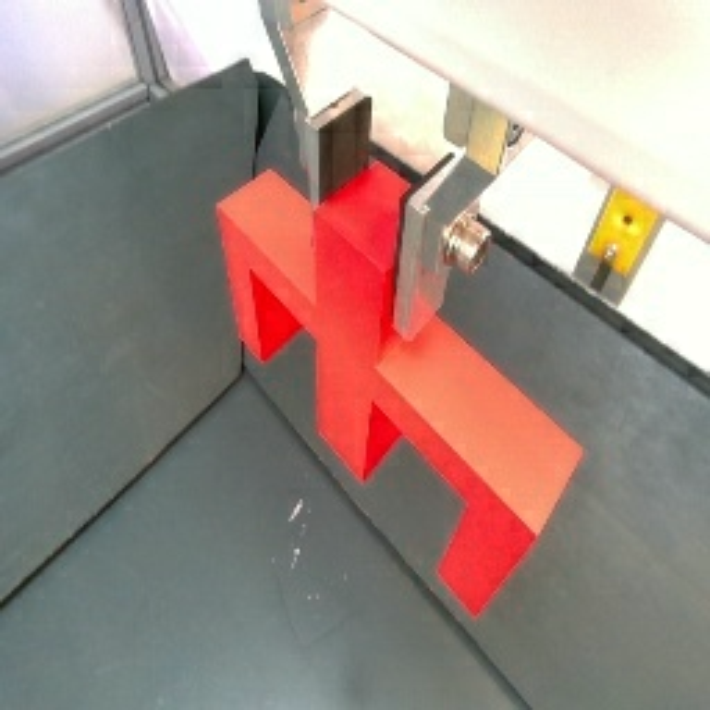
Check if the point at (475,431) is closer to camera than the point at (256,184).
yep
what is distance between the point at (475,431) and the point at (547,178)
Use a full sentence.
The actual distance between the point at (475,431) and the point at (547,178) is close to 26.4 centimetres.
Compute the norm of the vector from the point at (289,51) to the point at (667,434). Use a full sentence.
distance from the point at (289,51) to the point at (667,434) is roughly 28.9 centimetres
